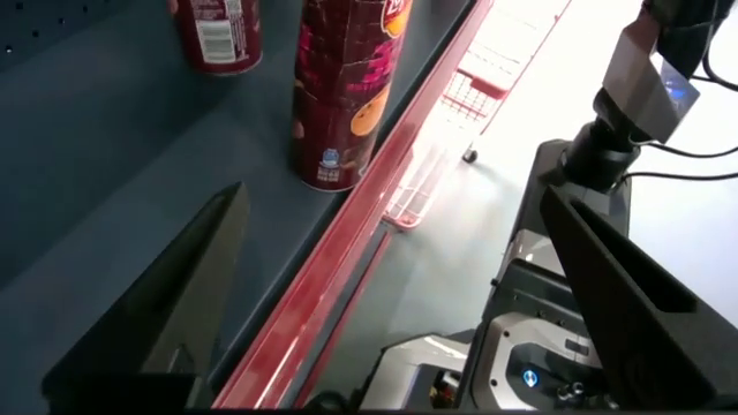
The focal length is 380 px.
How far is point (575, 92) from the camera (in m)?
1.979
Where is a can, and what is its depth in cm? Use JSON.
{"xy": [352, 29], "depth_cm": 19.5}
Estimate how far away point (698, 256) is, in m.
1.554
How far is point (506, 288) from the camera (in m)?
0.502
